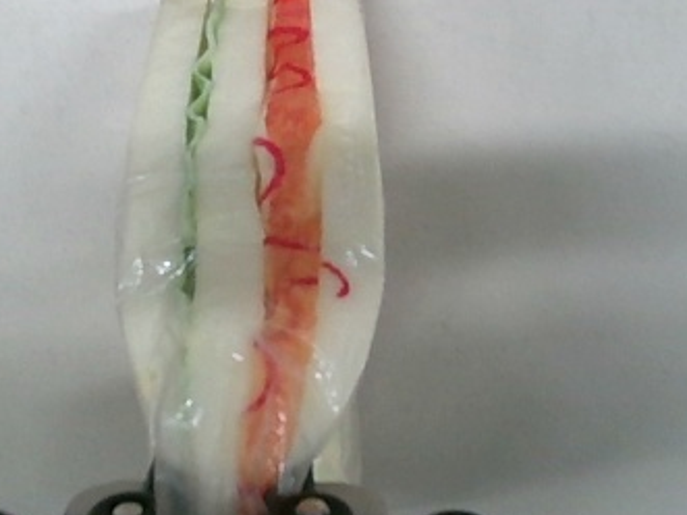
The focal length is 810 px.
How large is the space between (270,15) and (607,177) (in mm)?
110

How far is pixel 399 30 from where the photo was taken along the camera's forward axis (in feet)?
0.73

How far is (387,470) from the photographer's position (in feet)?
0.83

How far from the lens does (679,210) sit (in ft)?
0.78

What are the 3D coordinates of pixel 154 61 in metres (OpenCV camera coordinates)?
(-0.043, -0.044, 0.177)

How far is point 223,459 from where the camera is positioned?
135 millimetres

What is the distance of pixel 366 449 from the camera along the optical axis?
0.25 m

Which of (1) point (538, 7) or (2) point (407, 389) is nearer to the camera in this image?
(1) point (538, 7)

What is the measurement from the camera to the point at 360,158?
16.0cm

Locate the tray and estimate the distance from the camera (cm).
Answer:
(629,198), 23.5 cm

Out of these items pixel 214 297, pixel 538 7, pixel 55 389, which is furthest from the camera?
pixel 55 389

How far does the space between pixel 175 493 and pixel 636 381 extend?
166mm

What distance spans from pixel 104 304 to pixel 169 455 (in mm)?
110

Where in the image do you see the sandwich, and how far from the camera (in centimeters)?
(250,221), 15.2 centimeters

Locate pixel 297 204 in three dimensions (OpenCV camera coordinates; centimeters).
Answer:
(-0.9, -1.0, 15.4)

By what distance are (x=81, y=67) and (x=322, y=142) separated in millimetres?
96

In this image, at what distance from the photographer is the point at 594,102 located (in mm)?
228

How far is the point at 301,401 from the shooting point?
14.0cm

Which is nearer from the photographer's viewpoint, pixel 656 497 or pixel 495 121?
pixel 495 121
